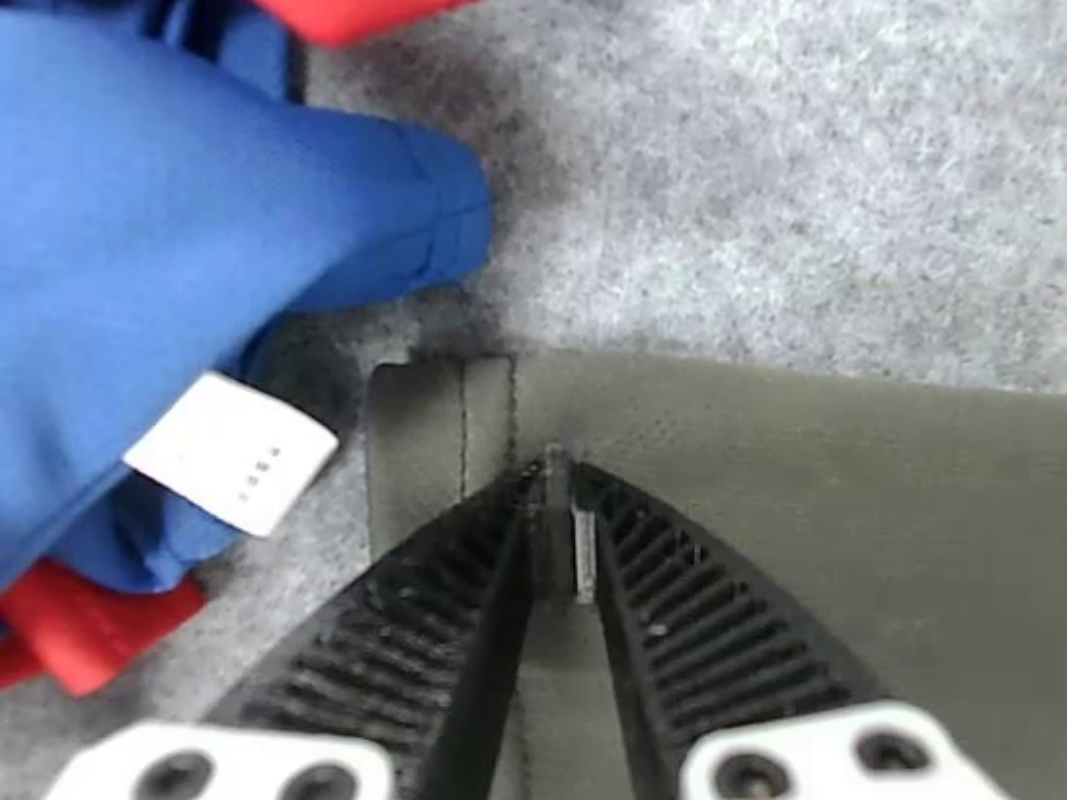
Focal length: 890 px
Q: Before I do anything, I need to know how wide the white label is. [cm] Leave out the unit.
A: 1.5
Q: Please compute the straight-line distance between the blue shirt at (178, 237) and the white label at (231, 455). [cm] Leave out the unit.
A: 2.2
